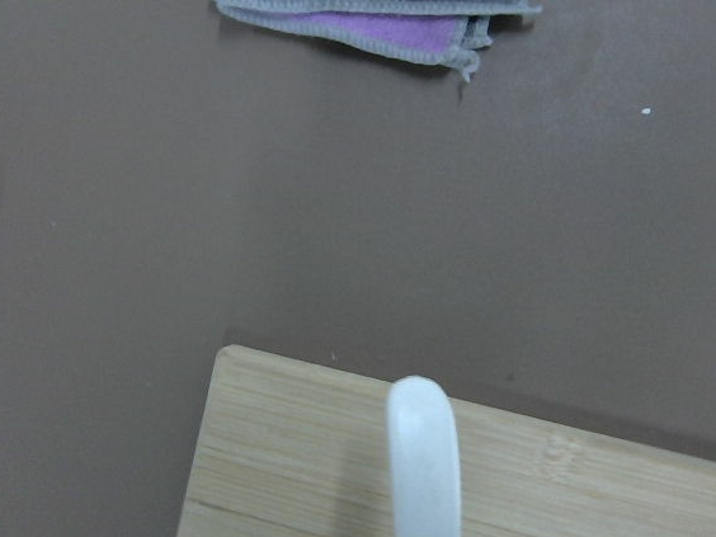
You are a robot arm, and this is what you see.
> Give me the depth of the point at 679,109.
About 9.3 in from the camera.
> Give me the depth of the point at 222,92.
About 10.4 in from the camera.
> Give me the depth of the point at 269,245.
About 10.3 in from the camera.
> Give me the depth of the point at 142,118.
About 10.6 in from the camera.
